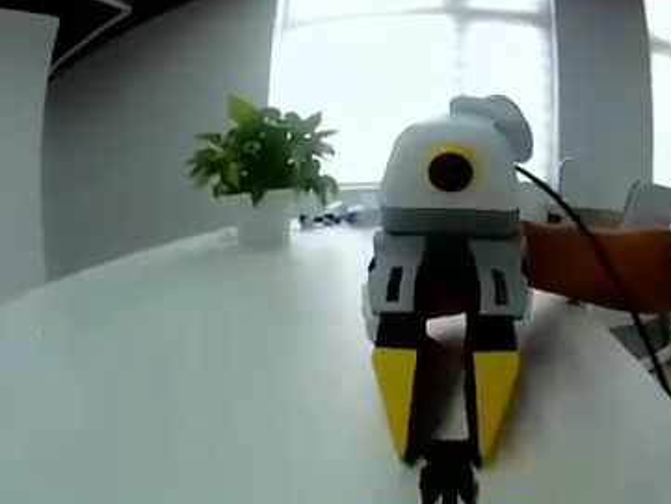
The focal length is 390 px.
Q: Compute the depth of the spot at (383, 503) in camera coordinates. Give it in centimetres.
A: 12.4 centimetres.
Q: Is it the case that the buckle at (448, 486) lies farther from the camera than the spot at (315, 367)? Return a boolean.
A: False
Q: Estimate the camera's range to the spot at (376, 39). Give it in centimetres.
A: 218.9 centimetres.
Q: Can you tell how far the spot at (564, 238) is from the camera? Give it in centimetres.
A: 29.2 centimetres.
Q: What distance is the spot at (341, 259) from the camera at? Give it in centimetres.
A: 64.4 centimetres.
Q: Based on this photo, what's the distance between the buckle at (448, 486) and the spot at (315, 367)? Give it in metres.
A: 0.142 metres.
